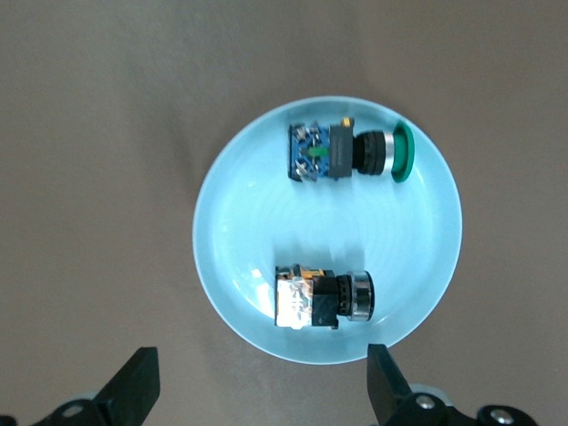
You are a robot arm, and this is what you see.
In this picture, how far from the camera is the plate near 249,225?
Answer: The camera is 24.6 centimetres from the plate near 249,225.
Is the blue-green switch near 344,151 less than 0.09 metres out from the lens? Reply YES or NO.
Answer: NO
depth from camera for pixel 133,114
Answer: Close to 23.2 centimetres.
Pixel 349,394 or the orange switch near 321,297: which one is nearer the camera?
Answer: The orange switch near 321,297 is nearer the lens.
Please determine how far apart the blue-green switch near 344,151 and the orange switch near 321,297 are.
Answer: Straight line: 9.4 centimetres.
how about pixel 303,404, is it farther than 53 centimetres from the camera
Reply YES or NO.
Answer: NO
